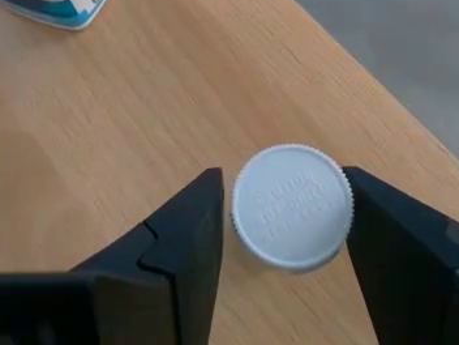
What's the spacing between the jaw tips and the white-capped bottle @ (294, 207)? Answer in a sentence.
Distance from the claw tips to the white-capped bottle @ (294, 207) is estimated at 0.024 m.

